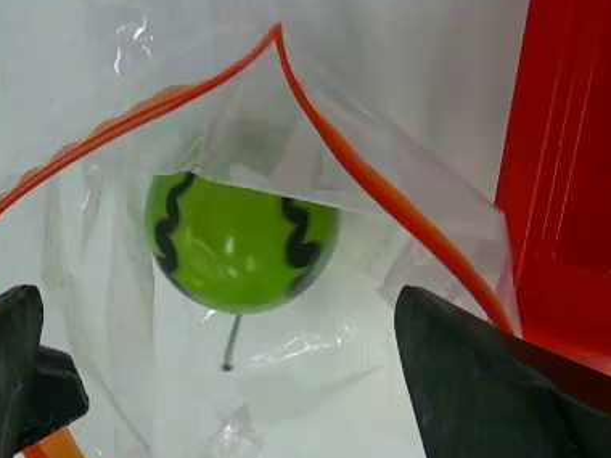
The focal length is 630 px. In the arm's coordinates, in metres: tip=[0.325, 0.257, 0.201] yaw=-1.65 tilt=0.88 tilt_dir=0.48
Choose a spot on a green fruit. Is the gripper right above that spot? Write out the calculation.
Green fruit: pixel (237, 246)
Going straight down, the gripper lands at: (427, 209)
Gap right in the picture ≈ -0.045 m
Gap up in the picture ≈ -0.005 m
Picture right, in the arm's axes = (cos(yaw), sin(yaw)) = (cos(-1.65), sin(-1.65)) = (-0.079, -0.997)
Picture up, in the arm's axes = (-sin(yaw), cos(yaw)) = (0.997, -0.079)
Move = gap right * picture right + gap up * picture up = -0.045 * (-0.079, -0.997) + (-0.005) * (0.997, -0.079) = (-0.001, 0.045) m
Goal = tip + move = (0.325, 0.257) + (-0.001, 0.045) = (0.324, 0.302) m
Distance to move = sqrt((-0.001)^2 + 0.045^2) = 0.045 m
Lined up (within 0.02 m)? 0.045 >= 0.02, so no
